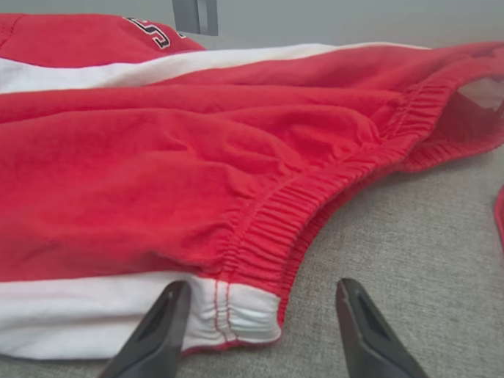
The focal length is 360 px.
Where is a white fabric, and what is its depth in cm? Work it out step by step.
Position in the image: (60, 318)
Endpoints: (31, 357), (35, 281)
Apparent size = √((35 − 31)² + (357 − 281)²) = 76 px
Actual size ≈ 2.2 cm
Distance = focal length × actual size / apparent size = 360 × 2.2 / 76 = 10.4 cm
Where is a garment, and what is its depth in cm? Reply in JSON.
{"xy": [122, 161], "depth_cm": 12.5}
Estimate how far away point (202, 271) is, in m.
0.101
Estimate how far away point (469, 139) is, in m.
0.171
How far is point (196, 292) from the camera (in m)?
0.099
